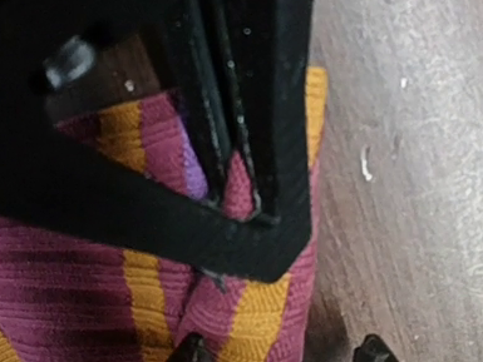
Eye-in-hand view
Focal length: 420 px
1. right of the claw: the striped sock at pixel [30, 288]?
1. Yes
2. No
2
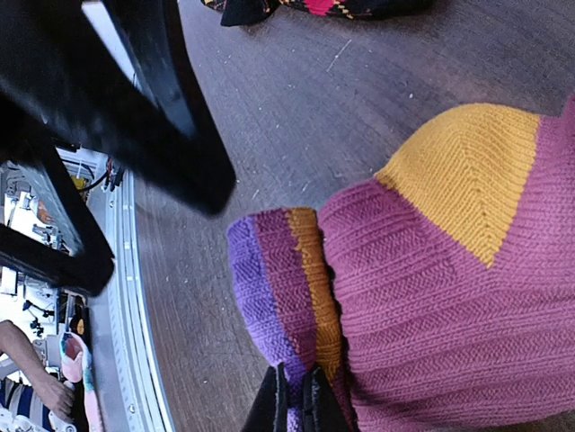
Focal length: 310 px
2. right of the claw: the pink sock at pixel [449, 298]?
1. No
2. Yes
2
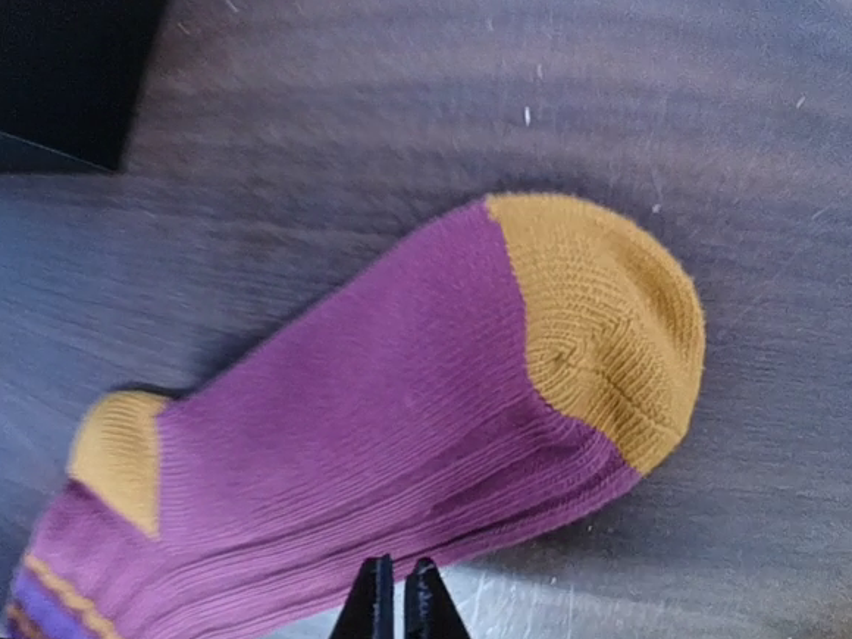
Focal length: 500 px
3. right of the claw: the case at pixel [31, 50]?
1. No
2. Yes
1
